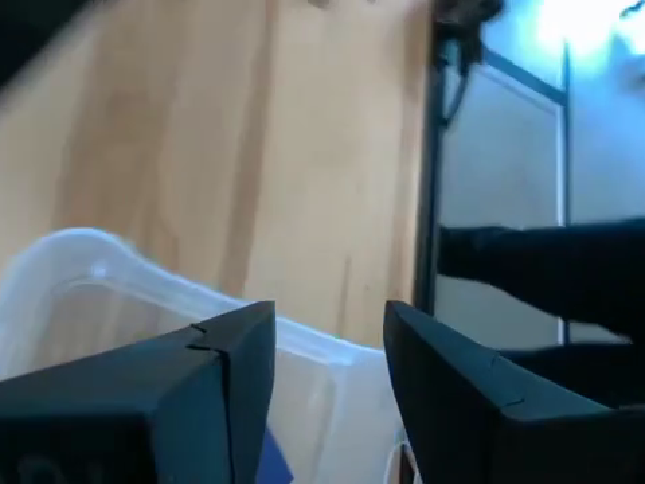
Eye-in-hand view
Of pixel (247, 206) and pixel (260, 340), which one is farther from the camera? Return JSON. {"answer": "pixel (247, 206)"}
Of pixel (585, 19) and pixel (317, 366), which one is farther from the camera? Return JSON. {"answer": "pixel (585, 19)"}
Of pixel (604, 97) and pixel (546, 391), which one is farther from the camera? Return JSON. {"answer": "pixel (604, 97)"}
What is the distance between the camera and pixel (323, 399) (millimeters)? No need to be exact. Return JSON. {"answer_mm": 270}
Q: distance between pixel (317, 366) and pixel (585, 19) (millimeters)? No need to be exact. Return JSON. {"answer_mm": 2591}
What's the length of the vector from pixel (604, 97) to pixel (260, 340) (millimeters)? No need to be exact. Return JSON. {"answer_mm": 2601}
